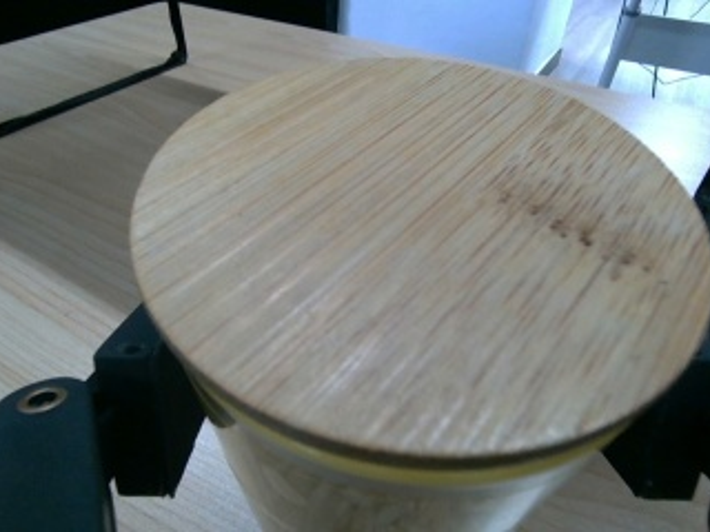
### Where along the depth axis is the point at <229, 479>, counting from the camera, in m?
Close to 0.165 metres.

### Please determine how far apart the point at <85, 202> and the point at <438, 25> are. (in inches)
Around 66.6 inches.

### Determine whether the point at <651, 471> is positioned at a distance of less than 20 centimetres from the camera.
yep

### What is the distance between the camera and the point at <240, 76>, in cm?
Looks like 44.0 centimetres.

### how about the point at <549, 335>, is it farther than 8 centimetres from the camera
nope

